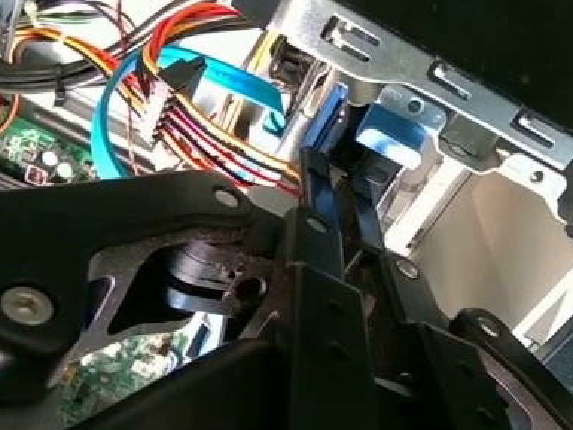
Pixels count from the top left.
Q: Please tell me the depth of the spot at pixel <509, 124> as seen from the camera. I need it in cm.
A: Maybe 13.1 cm.
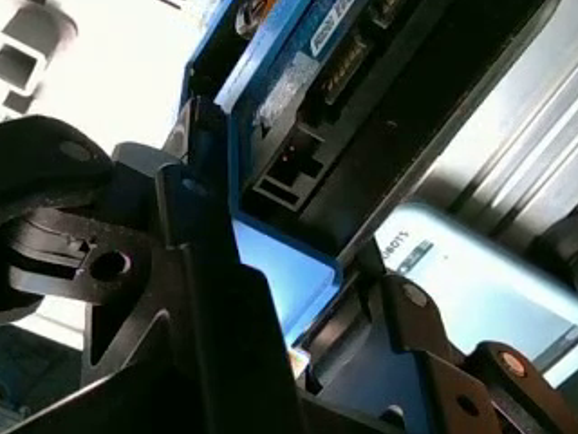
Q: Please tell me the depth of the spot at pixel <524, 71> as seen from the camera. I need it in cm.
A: Maybe 47.9 cm.
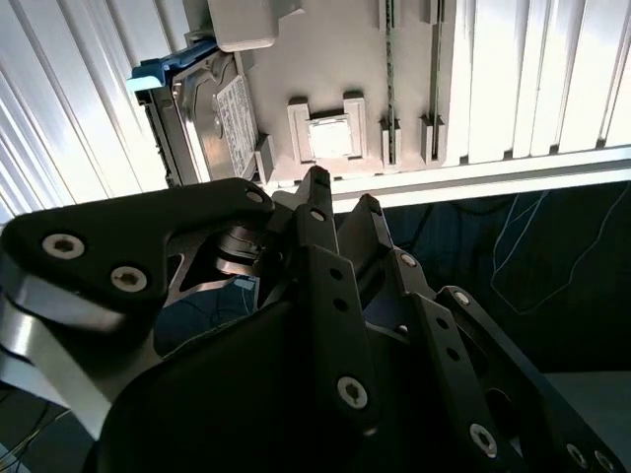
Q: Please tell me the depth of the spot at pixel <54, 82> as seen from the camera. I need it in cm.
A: Maybe 34.5 cm.
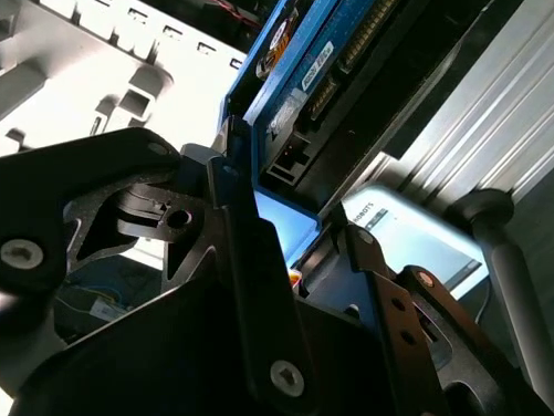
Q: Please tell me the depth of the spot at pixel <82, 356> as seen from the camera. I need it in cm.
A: Maybe 6.1 cm.
